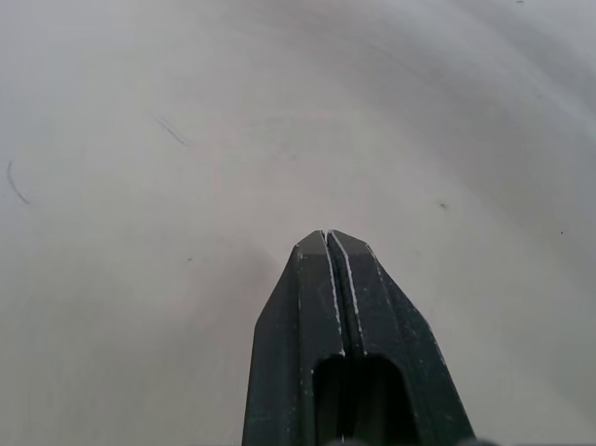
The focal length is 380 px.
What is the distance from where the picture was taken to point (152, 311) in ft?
0.387

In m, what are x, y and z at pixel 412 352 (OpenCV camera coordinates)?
(0.018, 0.020, 0.061)

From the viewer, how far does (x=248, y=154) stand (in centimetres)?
16.6

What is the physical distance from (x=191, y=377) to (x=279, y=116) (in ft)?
0.407

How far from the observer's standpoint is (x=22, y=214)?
126mm

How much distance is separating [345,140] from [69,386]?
5.82 inches

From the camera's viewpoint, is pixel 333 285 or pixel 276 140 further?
pixel 276 140

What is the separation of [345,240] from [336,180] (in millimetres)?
91

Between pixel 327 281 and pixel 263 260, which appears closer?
pixel 327 281

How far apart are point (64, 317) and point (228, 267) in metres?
0.051

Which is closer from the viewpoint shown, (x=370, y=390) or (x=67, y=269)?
(x=370, y=390)

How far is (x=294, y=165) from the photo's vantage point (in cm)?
16.9

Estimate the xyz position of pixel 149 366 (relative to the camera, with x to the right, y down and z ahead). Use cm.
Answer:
(-4.3, 4.1, 10.9)

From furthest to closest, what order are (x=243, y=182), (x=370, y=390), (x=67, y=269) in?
(x=243, y=182)
(x=67, y=269)
(x=370, y=390)

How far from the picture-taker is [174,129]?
0.533 ft

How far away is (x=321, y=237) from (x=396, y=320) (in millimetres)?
29

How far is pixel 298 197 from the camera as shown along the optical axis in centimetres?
16.0

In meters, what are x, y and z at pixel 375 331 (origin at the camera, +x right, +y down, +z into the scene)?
(0.012, 0.017, 0.062)

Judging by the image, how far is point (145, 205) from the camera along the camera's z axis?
0.456 feet

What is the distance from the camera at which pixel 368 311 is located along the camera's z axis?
64 millimetres

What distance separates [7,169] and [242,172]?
8.4 centimetres

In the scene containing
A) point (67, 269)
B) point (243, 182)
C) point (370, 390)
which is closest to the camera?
point (370, 390)

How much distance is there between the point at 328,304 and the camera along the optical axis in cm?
6.6
